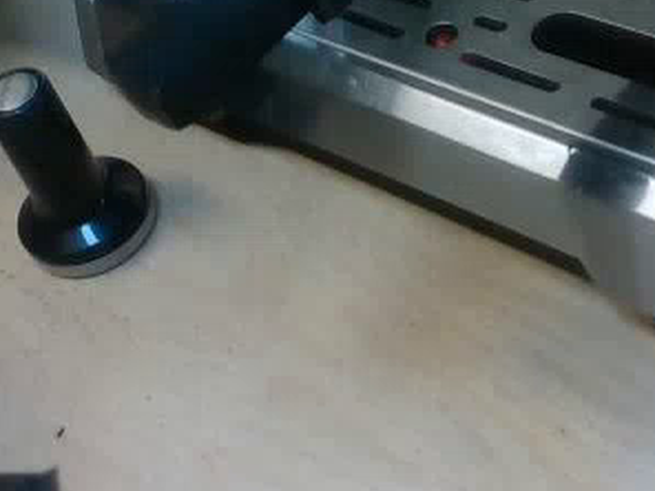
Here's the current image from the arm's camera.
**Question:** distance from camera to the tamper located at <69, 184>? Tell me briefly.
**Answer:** Maybe 47.5cm.

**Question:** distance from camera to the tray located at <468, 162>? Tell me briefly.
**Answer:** Maybe 41.5cm.

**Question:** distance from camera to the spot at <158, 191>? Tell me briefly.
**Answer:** Maybe 50.7cm.

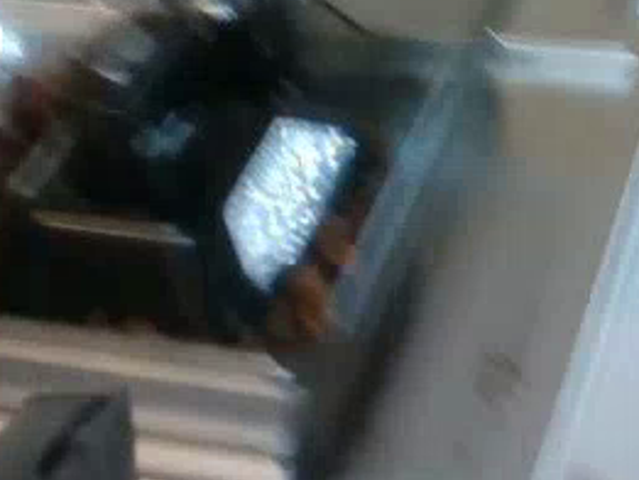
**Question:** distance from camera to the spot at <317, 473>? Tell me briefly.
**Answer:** Maybe 28.2cm.

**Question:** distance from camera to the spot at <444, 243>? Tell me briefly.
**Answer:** Maybe 32.1cm.

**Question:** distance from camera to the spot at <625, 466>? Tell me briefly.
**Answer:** Maybe 34.6cm.

